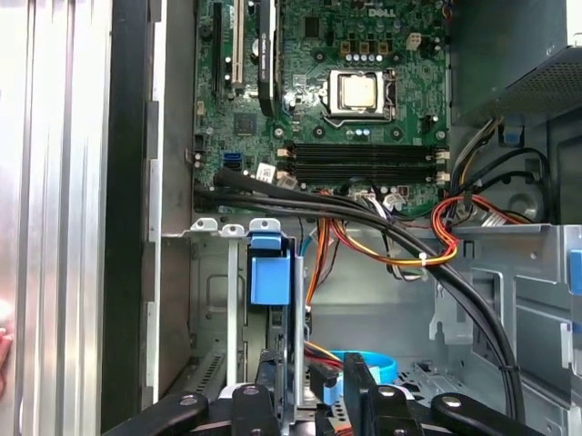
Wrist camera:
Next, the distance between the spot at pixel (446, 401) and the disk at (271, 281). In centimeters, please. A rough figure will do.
11 centimeters
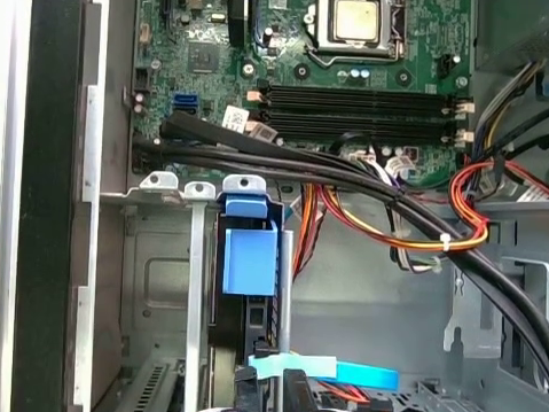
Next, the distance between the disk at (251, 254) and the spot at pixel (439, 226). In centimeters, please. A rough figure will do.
13 centimeters
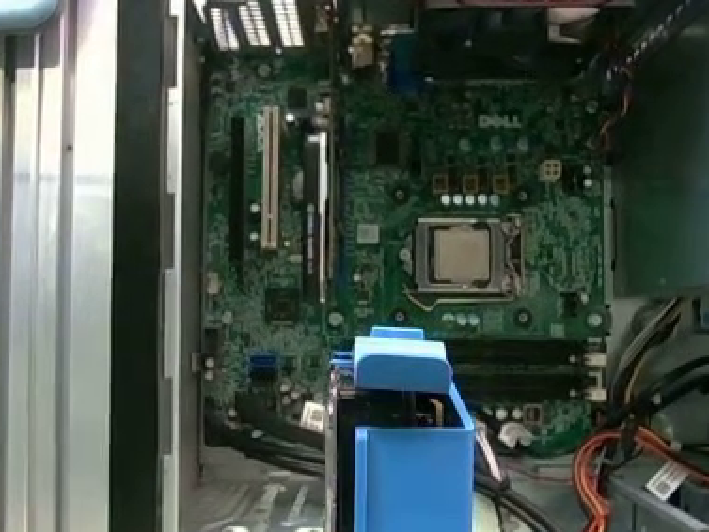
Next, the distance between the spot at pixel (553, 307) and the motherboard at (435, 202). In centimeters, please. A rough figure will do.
10 centimeters
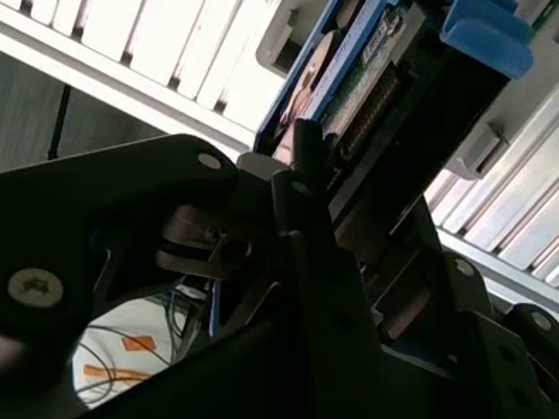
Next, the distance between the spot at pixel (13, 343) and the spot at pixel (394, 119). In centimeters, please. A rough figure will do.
9 centimeters
